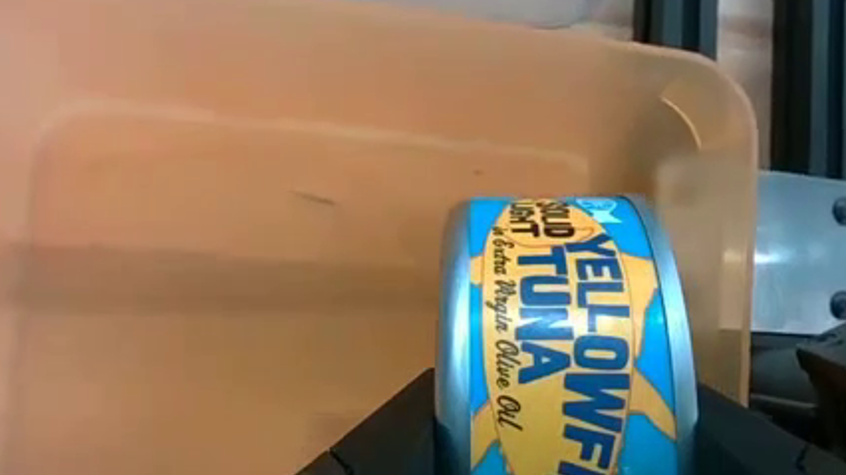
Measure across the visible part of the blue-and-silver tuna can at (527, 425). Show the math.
Actual size ≈ 3.3 cm
Edge pixels: (437, 425), (694, 425)
Size in pixels = 694 - 437 = 257 px
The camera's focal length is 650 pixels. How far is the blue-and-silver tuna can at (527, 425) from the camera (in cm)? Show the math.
Distance from the camera = focal length · actual size / size in pixels = 650 · 3.3 / 257 = 8.3 cm
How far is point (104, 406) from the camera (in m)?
0.174
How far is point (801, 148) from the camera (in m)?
0.216
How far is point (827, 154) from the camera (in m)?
0.218
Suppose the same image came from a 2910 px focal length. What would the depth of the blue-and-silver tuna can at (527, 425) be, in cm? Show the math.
Distance from the camera = focal length · actual size / size in pixels = 2910 · 3.3 / 257 = 37.4 cm
